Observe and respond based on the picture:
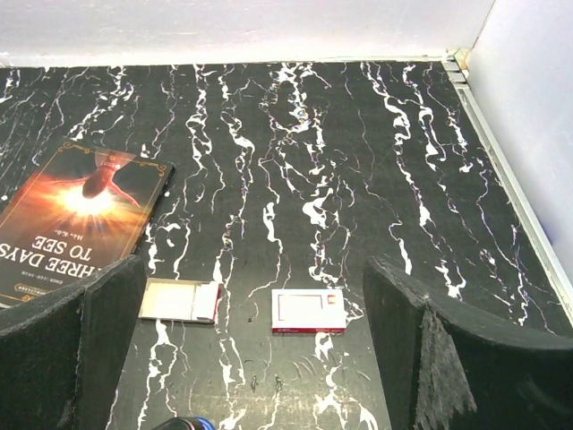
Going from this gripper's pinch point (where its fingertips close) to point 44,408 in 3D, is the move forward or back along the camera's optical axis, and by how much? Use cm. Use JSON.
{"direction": "back", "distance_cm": 6.8}

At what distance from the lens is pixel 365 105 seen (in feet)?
1.841

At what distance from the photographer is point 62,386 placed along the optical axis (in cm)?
8.8

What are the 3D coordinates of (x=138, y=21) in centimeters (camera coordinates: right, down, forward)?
(-22.0, -28.8, 56.7)

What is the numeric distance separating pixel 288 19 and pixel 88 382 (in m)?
0.593

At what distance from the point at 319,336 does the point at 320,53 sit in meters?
0.454

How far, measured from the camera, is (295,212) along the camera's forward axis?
0.445m

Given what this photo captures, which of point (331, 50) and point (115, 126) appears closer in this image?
point (115, 126)

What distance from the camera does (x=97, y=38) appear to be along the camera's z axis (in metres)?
0.583

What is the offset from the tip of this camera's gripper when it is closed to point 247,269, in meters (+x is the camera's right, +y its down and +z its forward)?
(-0.027, 0.037, 0.252)

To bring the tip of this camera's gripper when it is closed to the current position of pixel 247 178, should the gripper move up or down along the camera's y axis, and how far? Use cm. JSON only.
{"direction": "up", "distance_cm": 6.3}

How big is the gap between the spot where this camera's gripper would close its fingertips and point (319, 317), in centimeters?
23.2

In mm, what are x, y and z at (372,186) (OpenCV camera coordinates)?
(104, -34, 473)

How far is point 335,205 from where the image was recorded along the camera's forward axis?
454mm

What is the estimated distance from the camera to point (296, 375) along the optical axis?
0.343 meters

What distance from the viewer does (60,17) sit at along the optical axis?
21.81 inches

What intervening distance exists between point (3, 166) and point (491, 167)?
61.2 cm

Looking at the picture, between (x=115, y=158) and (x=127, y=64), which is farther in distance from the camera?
(x=127, y=64)

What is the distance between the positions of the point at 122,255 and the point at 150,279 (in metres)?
0.043

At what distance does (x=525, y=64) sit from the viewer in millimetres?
522

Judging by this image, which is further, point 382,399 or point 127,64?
point 127,64

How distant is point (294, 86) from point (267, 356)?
0.392 meters

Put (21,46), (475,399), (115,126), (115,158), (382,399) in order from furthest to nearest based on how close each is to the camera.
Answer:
(21,46), (115,126), (115,158), (382,399), (475,399)

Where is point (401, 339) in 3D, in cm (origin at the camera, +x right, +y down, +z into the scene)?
(3.1, 3.4, 10.7)

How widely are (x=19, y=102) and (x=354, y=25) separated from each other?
1.656 feet

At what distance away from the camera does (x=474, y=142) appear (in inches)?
20.69

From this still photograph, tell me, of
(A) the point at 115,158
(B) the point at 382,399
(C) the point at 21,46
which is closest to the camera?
(B) the point at 382,399
